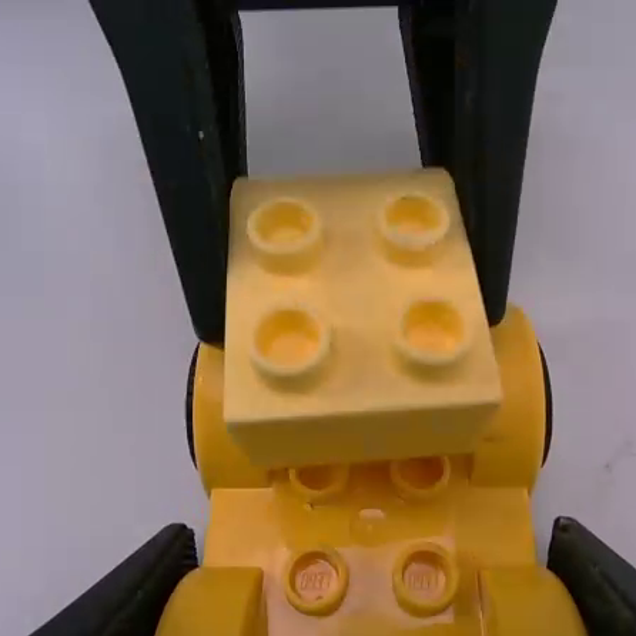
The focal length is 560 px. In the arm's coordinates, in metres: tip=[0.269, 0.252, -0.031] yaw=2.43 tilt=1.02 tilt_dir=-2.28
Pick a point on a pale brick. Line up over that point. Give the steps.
Pale brick: pixel (361, 308)
Spot straight below the gripper: (369, 553)
Error right in the image ≈ -0.001 m
Error up in the image ≈ 0.021 m
Image right, in the arm's axes = (cos(yaw), sin(yaw)) = (cos(2.43), sin(2.43)) = (-0.757, 0.653)
Image up, in the arm's axes = (-sin(yaw), cos(yaw)) = (-0.653, -0.757)
Move = error right × image right + error up × image up = -0.001 × (-0.757, 0.653) + 0.021 × (-0.653, -0.757) = (-0.013, -0.017) m
New position = tip + move = (0.269, 0.252) + (-0.013, -0.017) = (0.256, 0.235) m
Length of the move = √((-0.013)² + (-0.017)²) = 0.021 m
Lined up to begin with (within 0.02 m)? 0.021 ≥ 0.02, so no
